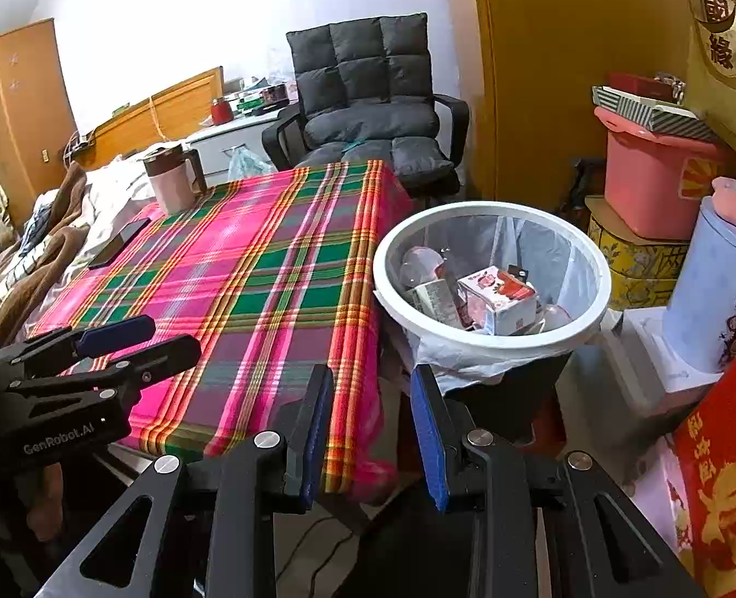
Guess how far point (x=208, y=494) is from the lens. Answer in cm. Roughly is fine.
6

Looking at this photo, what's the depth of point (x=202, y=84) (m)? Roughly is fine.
1.20

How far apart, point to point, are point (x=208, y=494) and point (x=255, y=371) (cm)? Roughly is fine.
20

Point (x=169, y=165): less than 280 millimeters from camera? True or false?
False

